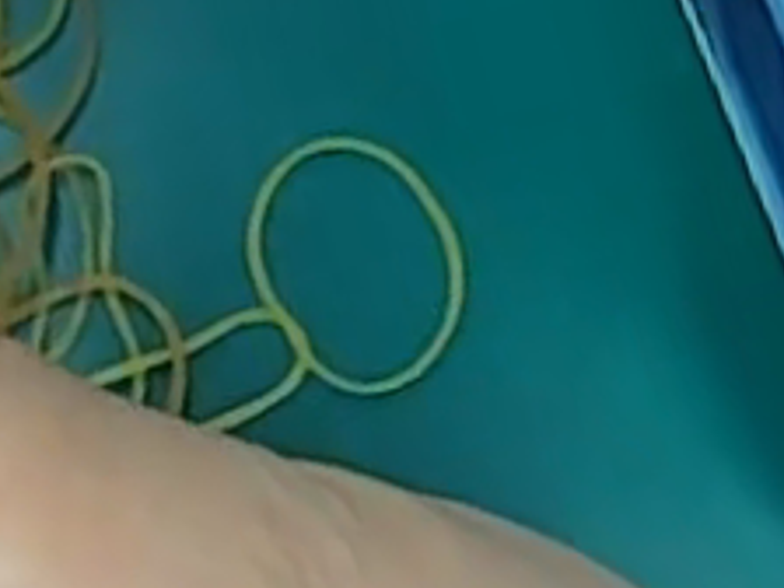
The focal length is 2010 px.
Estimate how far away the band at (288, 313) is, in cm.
27.4
